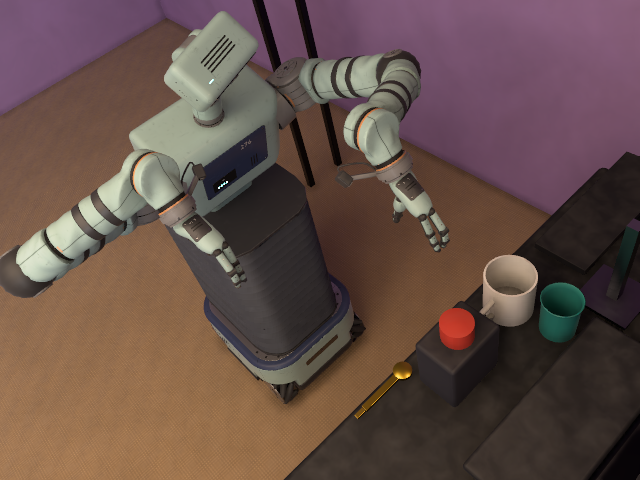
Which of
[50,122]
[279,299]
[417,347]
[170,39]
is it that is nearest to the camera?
[417,347]

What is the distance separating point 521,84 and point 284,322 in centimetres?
113.0

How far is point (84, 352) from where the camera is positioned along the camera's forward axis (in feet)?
7.570

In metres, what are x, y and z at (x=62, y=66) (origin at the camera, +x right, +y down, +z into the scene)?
(-1.633, -1.101, 3.715)

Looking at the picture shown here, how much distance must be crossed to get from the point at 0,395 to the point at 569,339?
2.087m

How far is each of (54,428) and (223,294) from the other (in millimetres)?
951

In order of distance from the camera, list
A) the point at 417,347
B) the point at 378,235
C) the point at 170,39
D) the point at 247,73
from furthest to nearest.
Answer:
the point at 170,39 > the point at 378,235 > the point at 247,73 > the point at 417,347

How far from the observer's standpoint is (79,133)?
331.2 centimetres

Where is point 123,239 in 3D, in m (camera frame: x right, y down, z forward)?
(-0.899, -0.002, 2.680)

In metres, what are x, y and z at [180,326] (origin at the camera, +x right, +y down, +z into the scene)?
(-0.547, 0.339, 2.297)

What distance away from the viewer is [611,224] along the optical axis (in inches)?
49.79

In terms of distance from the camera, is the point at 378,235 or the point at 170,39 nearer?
the point at 378,235

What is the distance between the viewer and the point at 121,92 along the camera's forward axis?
350.7 centimetres

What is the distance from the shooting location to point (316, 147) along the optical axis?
9.281ft

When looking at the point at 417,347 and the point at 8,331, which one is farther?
the point at 8,331

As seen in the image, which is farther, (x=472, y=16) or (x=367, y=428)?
(x=472, y=16)

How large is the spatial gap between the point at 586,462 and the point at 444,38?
159.4cm

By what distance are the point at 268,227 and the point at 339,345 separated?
659mm

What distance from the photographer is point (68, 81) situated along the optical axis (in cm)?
371.9

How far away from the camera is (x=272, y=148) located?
1.443 m

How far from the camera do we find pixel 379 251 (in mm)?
2342

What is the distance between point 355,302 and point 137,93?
2.066 metres

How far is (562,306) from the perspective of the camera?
114.7cm
